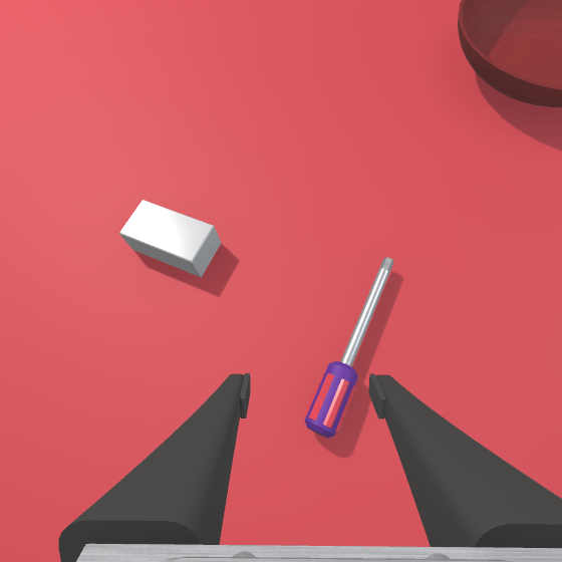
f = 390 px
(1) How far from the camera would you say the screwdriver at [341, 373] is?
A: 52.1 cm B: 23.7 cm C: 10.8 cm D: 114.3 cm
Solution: B
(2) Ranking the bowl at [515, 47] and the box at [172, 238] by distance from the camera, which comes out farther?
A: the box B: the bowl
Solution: B
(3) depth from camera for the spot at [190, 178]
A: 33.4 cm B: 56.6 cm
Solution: A
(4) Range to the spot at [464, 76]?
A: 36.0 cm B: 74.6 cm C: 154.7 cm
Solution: A
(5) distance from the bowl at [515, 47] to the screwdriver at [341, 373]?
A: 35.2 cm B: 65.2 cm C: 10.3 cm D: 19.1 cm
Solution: A
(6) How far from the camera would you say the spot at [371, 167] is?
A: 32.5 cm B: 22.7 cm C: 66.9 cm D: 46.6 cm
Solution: A
